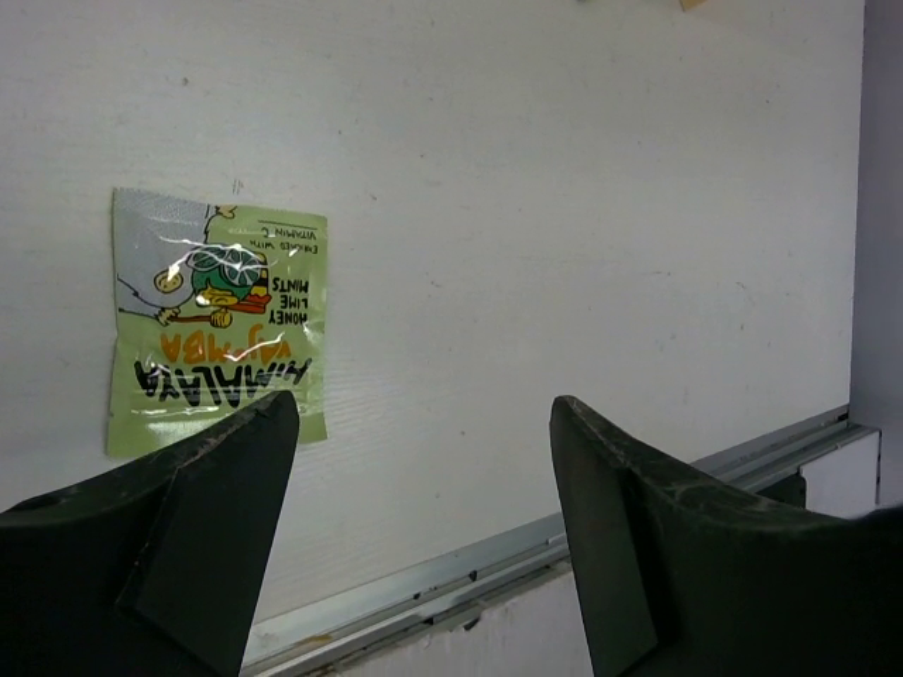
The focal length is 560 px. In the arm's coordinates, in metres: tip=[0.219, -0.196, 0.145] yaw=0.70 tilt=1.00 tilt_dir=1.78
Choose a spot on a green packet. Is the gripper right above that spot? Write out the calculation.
Green packet: at (220, 282)
Going straight down, the gripper lands at: (268, 369)
Error right in the picture: about -0.020 m
Error up in the picture: about 0.038 m
Picture right, in the arm's axes = (cos(yaw), sin(yaw)) = (cos(0.70), sin(0.70)) = (0.765, 0.644)
Picture up, in the arm's axes = (-sin(yaw), cos(yaw)) = (-0.644, 0.765)
Move = error right * picture right + error up * picture up = -0.020 * (0.765, 0.644) + 0.038 * (-0.644, 0.765) = (-0.040, 0.016) m
Target = tip + move = (0.219, -0.196) + (-0.040, 0.016) = (0.179, -0.180) m
Length of the move = sqrt((-0.040)^2 + 0.016^2) = 0.043 m
Lined up (within 0.02 m)? 0.043 >= 0.02, so no
